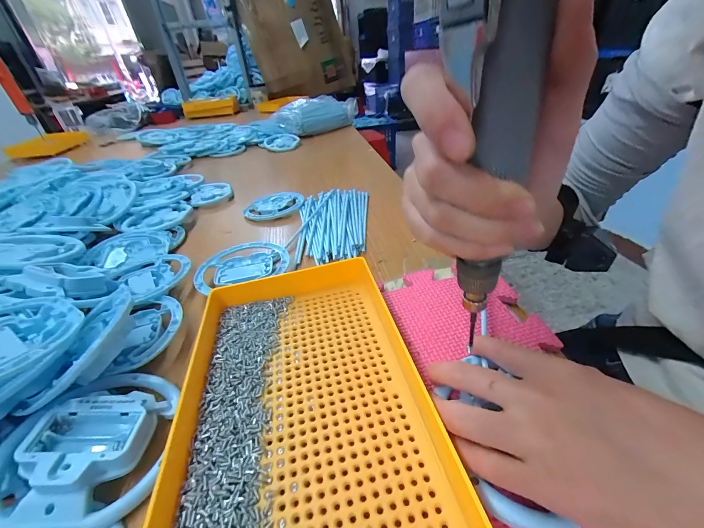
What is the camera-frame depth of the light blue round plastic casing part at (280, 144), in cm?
91.5
